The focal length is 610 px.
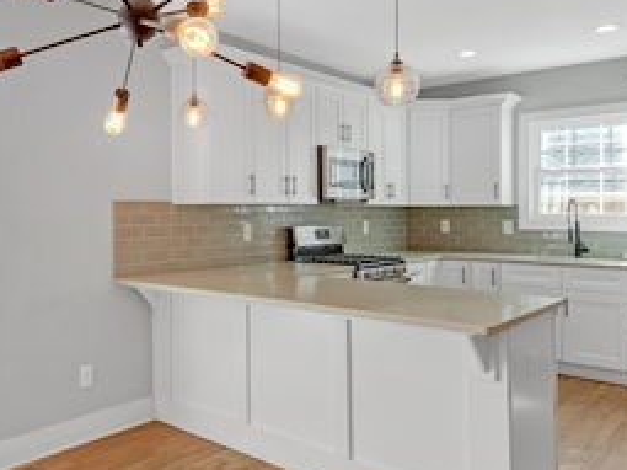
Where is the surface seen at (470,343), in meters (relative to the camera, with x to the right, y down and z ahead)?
(0.58, 0.41, 2.53)

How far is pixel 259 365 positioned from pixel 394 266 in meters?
1.82

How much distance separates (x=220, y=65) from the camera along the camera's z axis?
3782 millimetres

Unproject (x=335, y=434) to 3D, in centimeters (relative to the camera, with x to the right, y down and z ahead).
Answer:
(7, 92, 299)

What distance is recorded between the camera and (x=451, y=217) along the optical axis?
6.31m

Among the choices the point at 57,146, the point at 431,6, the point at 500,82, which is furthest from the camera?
the point at 500,82

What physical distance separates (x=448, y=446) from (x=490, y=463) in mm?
175

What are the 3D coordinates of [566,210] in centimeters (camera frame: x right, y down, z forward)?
(211, -24, 564)

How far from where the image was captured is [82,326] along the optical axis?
10.9 ft

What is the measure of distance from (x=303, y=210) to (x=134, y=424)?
7.35 ft

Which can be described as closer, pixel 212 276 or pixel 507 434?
pixel 507 434

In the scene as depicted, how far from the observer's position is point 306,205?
485 cm

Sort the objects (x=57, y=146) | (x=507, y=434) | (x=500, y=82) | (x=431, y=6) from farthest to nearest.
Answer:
1. (x=500, y=82)
2. (x=431, y=6)
3. (x=57, y=146)
4. (x=507, y=434)

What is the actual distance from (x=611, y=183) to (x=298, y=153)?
2.69 m

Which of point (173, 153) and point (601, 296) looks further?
point (601, 296)

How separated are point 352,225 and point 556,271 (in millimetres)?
1668

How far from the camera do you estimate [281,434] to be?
3.19 metres

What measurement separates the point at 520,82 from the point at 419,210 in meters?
1.54

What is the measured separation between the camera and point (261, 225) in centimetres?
467

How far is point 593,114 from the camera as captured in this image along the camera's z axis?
17.8 ft

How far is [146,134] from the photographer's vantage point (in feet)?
12.0

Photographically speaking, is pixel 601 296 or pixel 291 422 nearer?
pixel 291 422

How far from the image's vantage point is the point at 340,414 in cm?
296
